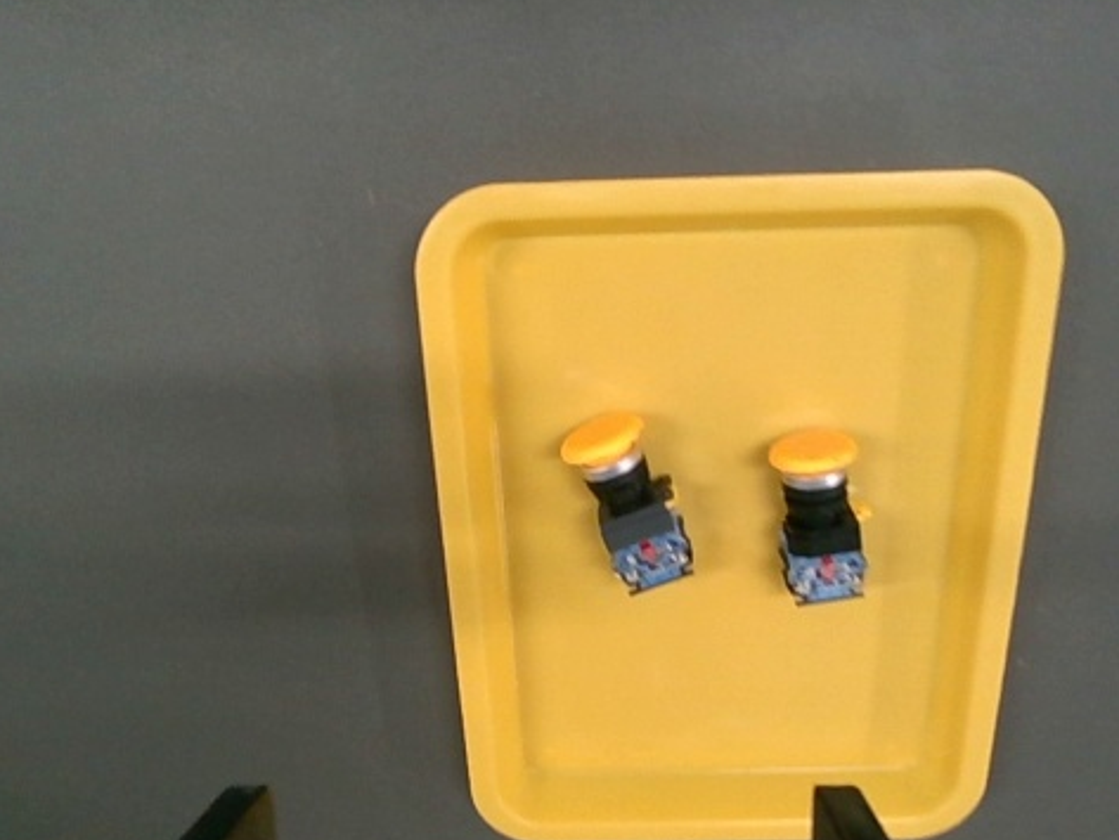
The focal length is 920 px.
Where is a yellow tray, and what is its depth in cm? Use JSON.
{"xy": [739, 313], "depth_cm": 40.9}
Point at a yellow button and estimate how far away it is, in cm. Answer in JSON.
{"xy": [597, 443], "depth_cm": 40.0}
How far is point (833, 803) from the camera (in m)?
0.139
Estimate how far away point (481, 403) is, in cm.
41.6
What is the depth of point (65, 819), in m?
0.530
